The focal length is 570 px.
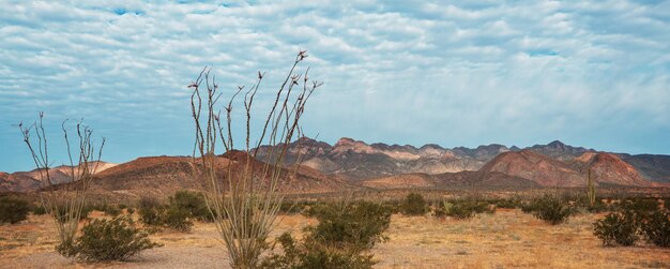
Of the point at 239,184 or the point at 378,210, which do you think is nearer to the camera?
the point at 239,184

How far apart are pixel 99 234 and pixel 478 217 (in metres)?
26.5

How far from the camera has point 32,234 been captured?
81.4ft

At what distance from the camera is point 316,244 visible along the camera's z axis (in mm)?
10438

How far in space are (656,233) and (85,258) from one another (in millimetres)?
17013

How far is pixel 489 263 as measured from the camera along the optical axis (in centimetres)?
1434

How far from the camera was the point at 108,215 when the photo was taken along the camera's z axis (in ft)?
133

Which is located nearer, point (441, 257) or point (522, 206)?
point (441, 257)

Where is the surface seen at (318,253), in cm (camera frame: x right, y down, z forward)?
(-27, 192, 923)

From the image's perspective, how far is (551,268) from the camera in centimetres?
1339

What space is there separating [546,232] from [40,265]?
64.5 feet

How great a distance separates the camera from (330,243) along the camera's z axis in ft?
54.7

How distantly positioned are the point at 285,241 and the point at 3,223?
26.1 m

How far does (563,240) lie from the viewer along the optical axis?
818 inches

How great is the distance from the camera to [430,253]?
17047 mm

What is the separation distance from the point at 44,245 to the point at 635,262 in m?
18.4

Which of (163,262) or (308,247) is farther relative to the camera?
(163,262)

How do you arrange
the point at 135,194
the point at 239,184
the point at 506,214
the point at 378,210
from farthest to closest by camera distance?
the point at 135,194 → the point at 506,214 → the point at 378,210 → the point at 239,184

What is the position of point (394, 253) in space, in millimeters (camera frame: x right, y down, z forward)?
(1778, 3555, 17047)

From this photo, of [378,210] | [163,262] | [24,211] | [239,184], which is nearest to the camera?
[239,184]

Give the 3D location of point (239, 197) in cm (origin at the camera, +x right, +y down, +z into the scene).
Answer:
(-153, 101, 908)

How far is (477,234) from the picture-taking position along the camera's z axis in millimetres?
23984

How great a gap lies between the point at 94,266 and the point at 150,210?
13222 mm
